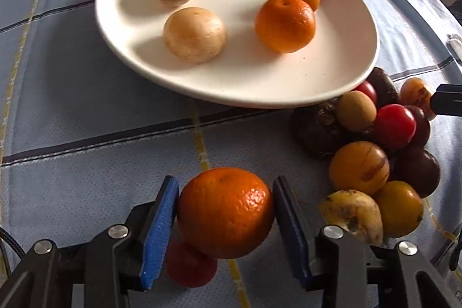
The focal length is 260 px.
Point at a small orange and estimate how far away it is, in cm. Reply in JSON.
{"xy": [224, 207], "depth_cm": 9.7}
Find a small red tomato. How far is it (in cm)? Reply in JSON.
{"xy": [189, 268], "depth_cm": 10.6}
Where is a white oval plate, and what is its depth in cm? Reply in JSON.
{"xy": [248, 76], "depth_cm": 18.9}
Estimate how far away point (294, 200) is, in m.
0.096
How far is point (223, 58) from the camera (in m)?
0.195
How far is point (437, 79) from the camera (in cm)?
23.9
